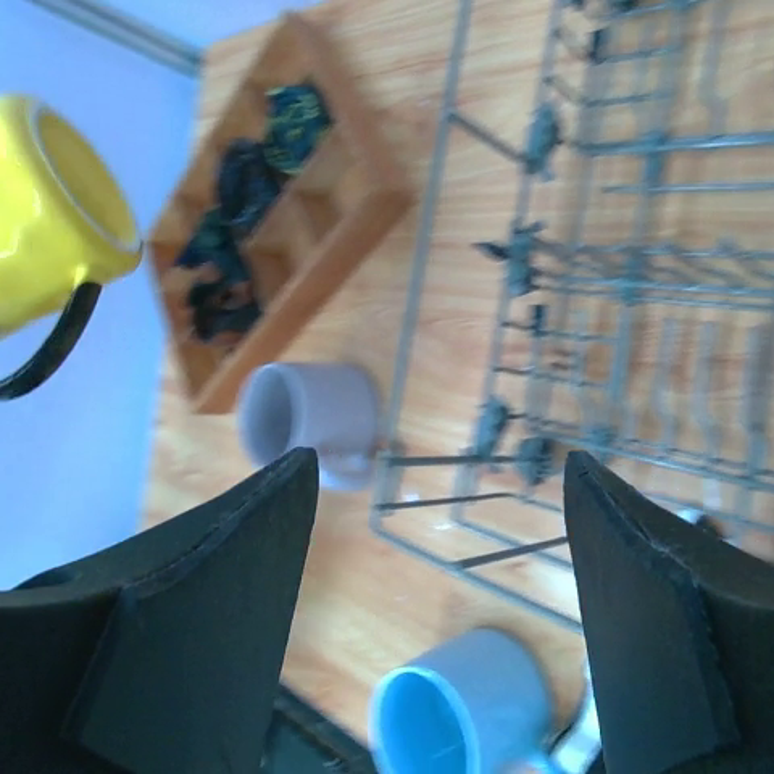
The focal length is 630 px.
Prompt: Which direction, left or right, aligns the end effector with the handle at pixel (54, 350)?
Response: Left.

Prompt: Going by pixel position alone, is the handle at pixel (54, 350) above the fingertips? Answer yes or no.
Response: Yes.

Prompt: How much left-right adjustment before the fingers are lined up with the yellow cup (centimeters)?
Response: Left: 15.8 centimetres.

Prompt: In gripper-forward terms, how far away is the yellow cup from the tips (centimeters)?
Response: Around 12.1 centimetres.

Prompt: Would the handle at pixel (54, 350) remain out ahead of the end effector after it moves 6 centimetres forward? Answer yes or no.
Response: Yes.

